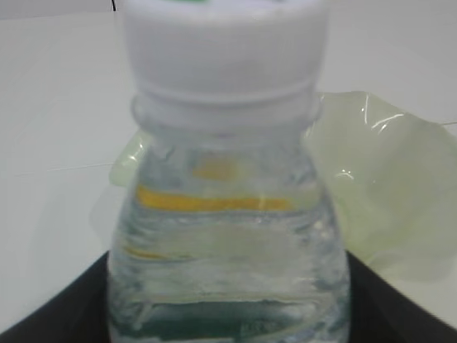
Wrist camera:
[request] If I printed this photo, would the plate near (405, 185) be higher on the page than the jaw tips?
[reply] Yes.
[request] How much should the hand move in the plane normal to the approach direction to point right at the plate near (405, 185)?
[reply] The gripper should go 12.0 cm right and 3.4 cm down.
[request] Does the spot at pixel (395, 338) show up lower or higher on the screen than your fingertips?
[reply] The spot at pixel (395, 338) is lower in the picture.
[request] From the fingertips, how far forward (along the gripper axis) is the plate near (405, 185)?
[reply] Roughly 14.9 cm.
